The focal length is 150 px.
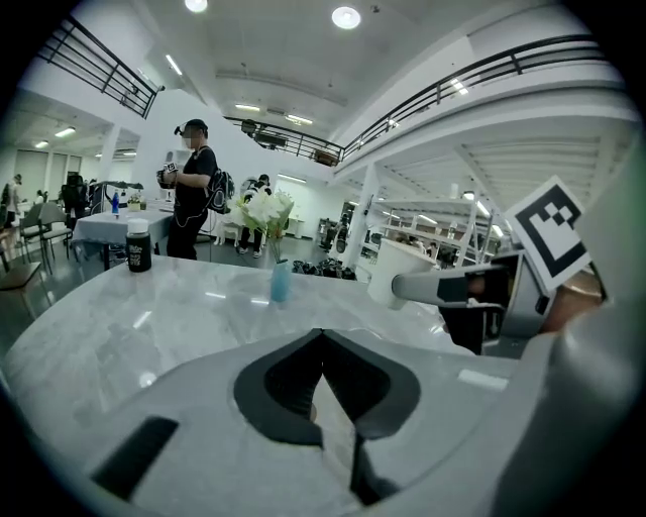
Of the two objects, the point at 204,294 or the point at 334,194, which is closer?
the point at 204,294

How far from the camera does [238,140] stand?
265.9cm

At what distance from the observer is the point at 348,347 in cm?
7.6

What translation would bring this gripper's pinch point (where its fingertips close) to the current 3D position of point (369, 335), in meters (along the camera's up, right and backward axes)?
(-0.158, 0.113, -0.252)

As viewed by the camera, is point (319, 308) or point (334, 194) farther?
point (334, 194)

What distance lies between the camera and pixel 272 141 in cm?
406.0

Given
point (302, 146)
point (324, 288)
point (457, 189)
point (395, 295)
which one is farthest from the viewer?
point (302, 146)

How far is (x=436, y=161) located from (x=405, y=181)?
1339mm

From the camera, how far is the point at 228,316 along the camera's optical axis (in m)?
0.302

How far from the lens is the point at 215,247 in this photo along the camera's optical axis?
2.669 meters

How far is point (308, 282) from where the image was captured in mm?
602

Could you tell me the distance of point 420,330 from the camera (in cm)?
42.0

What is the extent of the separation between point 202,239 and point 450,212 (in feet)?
14.825

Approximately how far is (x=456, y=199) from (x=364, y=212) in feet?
5.822

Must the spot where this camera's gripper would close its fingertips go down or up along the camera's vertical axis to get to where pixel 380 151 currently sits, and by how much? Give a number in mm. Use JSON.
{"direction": "up", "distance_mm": 2078}

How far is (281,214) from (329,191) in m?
5.397

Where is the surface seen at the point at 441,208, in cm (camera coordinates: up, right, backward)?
(63.4, 161.2, -173.7)

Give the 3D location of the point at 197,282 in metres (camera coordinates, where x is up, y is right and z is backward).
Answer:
(-0.083, -0.380, -0.379)

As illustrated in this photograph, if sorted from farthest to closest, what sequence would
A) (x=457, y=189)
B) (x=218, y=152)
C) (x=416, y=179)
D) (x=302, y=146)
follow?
(x=302, y=146) → (x=416, y=179) → (x=218, y=152) → (x=457, y=189)

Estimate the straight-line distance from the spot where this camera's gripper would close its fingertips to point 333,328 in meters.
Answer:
0.286

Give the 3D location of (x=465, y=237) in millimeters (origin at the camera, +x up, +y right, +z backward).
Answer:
(162, 1351, -1138)

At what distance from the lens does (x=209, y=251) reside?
2415mm

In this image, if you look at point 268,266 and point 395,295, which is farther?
point 268,266

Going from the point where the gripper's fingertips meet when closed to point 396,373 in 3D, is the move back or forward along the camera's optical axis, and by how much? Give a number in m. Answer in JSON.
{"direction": "back", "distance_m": 0.057}

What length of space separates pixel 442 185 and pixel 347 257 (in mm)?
2987

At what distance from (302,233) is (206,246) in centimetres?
333.0

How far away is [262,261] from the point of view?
273.6cm
